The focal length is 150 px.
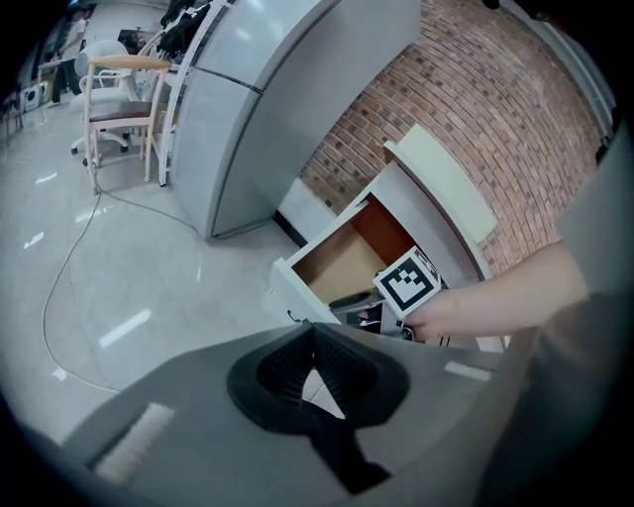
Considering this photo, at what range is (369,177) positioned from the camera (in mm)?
759

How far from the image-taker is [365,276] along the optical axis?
0.378m

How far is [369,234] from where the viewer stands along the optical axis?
0.417 m

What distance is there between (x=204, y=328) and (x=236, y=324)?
142mm

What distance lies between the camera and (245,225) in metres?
0.900

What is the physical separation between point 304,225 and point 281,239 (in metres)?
0.193

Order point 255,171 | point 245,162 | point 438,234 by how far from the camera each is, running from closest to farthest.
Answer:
1. point 438,234
2. point 245,162
3. point 255,171

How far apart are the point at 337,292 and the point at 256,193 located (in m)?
0.651

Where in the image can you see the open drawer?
(287, 282)

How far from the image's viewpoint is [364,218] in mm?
397

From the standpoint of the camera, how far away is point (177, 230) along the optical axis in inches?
24.63

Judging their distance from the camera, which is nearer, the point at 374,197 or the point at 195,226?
the point at 374,197

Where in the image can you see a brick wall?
[446,89]

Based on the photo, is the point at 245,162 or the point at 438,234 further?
the point at 245,162

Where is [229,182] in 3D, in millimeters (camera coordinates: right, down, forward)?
(-327, -267, 505)

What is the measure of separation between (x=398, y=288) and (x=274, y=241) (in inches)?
36.47

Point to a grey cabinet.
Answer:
(249, 99)

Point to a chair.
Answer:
[119, 99]

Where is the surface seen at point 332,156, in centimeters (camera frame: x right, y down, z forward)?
(11.0, -56.3, 79.9)

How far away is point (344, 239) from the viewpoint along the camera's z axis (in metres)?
0.403

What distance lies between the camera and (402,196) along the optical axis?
27.2cm
